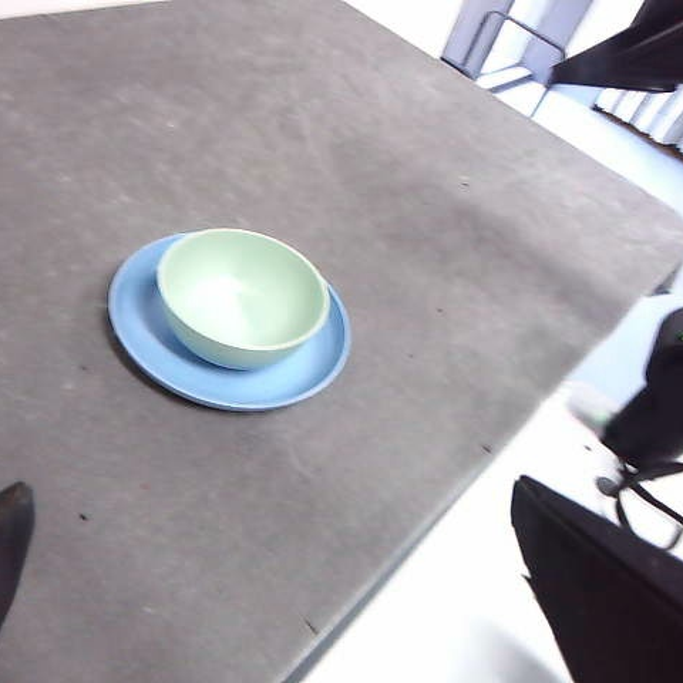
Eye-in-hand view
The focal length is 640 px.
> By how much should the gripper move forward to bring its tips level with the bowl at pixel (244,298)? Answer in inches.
17.2
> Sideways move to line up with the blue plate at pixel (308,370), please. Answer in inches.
1.0 to the right
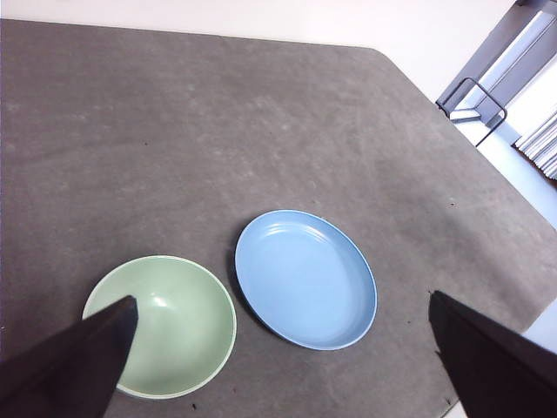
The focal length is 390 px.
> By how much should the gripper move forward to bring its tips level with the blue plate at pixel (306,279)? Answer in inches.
14.0
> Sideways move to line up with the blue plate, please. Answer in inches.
1.1 to the right
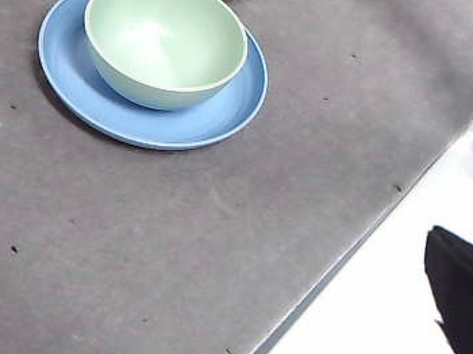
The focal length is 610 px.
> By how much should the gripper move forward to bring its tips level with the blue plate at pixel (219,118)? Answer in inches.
14.8
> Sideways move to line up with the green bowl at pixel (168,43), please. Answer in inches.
1.2 to the left
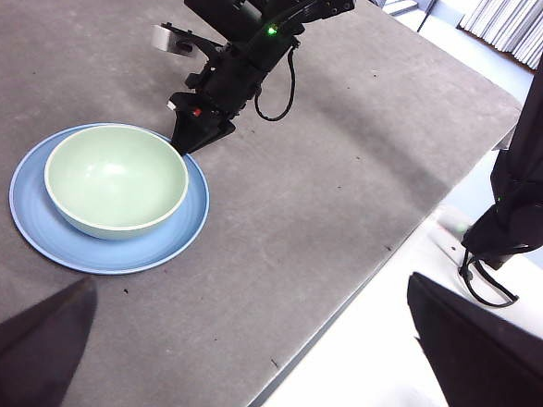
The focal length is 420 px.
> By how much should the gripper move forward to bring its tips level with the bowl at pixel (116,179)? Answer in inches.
14.1
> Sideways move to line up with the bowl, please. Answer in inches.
6.4 to the left
